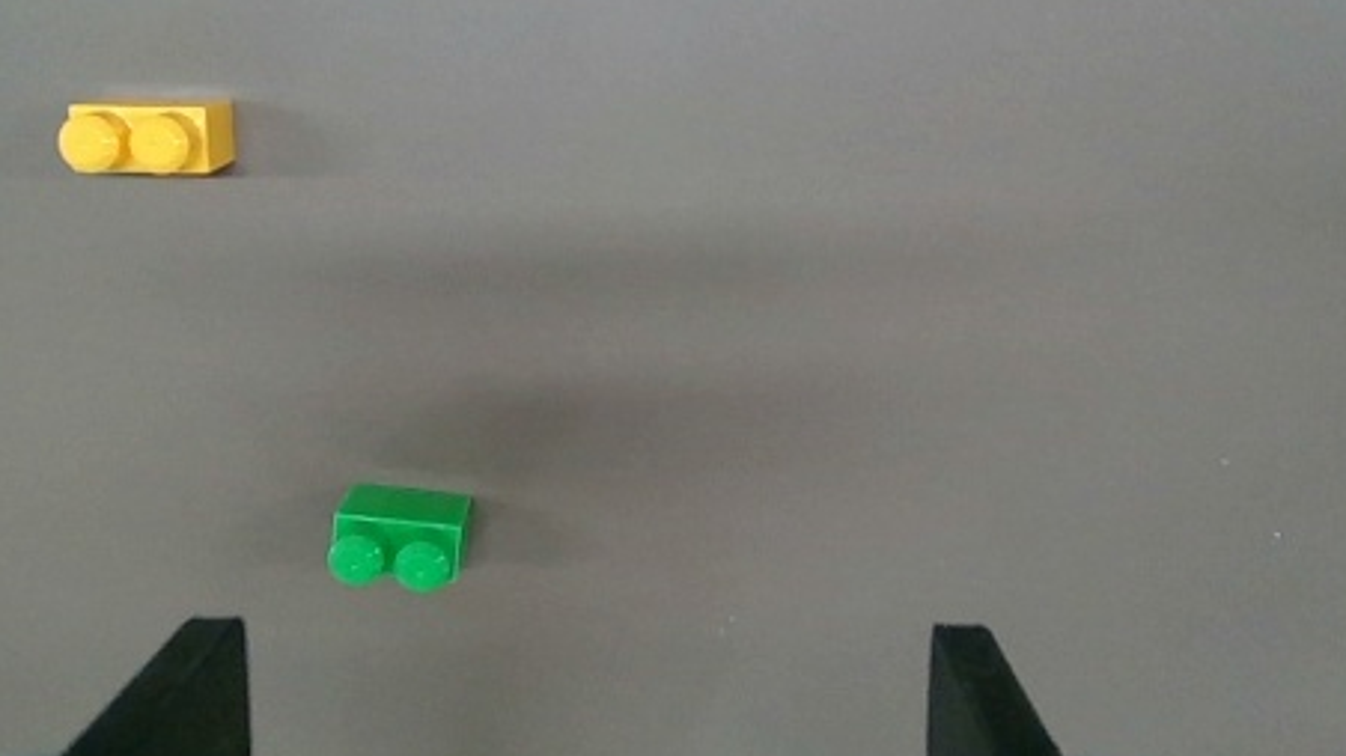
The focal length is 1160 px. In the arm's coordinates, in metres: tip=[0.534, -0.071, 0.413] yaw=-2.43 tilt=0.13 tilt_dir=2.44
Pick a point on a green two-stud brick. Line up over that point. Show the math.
Green two-stud brick: at (406, 540)
Spot straight below the gripper: (628, 157)
Error right in the picture ~ -0.112 m
Error up in the picture ~ -0.178 m
Picture right, in the arm's axes = (cos(yaw), sin(yaw)) = (cos(-2.43), sin(-2.43)) = (-0.757, -0.653)
Picture up, in the arm's axes = (-sin(yaw), cos(yaw)) = (0.653, -0.757)
Move = error right * picture right + error up * picture up = -0.112 * (-0.757, -0.653) + (-0.178) * (0.653, -0.757) = (-0.031, 0.208) m
Target = tip + move = (0.534, -0.071) + (-0.031, 0.208) = (0.503, 0.137) m
Distance to move = sqrt((-0.031)**2 + 0.208**2) = 0.210 m
Lined up before the move (within 0.02 m)? 0.210 >= 0.02, so no
